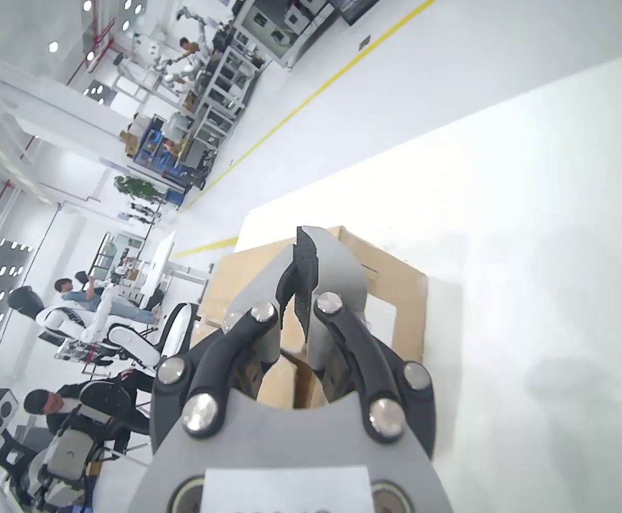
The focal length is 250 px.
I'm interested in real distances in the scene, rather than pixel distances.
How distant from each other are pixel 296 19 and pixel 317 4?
0.980 feet

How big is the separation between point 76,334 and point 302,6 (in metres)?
3.793

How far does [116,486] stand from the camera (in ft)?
8.974

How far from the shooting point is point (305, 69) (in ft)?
9.233

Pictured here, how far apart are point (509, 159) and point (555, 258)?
13.3cm

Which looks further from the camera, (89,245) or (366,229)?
(89,245)

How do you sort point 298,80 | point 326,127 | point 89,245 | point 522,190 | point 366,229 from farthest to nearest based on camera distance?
point 89,245, point 298,80, point 326,127, point 366,229, point 522,190

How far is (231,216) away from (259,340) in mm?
3143

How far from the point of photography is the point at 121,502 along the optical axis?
246.6cm

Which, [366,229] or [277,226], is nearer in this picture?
[366,229]

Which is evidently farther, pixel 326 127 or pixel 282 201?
pixel 326 127

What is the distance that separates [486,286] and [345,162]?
148.0cm

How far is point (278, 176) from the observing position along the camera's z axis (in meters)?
2.390

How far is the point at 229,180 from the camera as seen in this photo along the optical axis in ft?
11.959

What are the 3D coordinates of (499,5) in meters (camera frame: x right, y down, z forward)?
(0.937, -1.233, 1.049)

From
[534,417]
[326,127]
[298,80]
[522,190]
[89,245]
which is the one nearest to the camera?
[534,417]

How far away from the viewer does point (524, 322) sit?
0.233 m

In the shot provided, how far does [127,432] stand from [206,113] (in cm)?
481.6

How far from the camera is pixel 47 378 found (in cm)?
491.4

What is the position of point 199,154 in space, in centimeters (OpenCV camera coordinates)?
(-229.4, -207.2, 479.1)

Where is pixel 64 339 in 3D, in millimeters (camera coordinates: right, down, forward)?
(-1788, 610, 1641)

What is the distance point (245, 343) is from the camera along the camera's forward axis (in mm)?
75

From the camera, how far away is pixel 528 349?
0.223 meters
